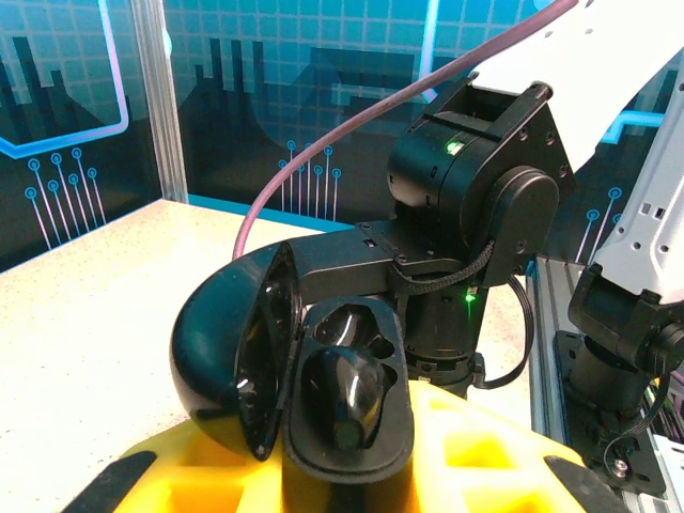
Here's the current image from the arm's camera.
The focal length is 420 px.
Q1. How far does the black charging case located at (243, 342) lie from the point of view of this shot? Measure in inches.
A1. I'd say 2.3 in.

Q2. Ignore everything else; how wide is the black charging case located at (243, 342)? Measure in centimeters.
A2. About 4.0 cm, judging by the image.

